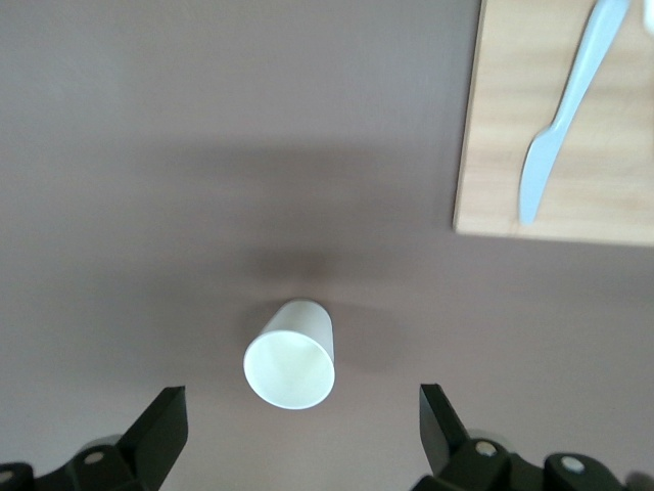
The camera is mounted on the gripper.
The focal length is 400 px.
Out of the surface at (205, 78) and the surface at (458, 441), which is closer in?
the surface at (458, 441)
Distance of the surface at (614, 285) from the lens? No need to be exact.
approximately 36 cm
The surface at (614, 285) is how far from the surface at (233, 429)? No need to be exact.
approximately 43 cm
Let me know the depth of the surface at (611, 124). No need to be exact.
approximately 31 cm
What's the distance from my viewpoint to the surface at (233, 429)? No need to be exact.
approximately 46 cm
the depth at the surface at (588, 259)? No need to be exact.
approximately 35 cm
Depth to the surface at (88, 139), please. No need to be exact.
approximately 37 cm
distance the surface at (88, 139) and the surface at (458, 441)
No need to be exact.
approximately 40 cm
